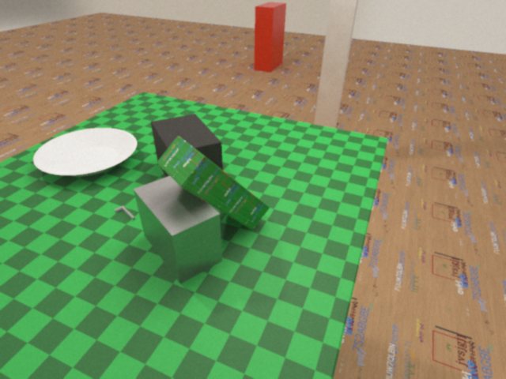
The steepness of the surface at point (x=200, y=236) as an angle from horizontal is 90 degrees.
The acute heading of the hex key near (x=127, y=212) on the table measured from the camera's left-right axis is 46 degrees.
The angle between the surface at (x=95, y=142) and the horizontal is 26 degrees.
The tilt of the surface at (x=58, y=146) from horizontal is 33 degrees.
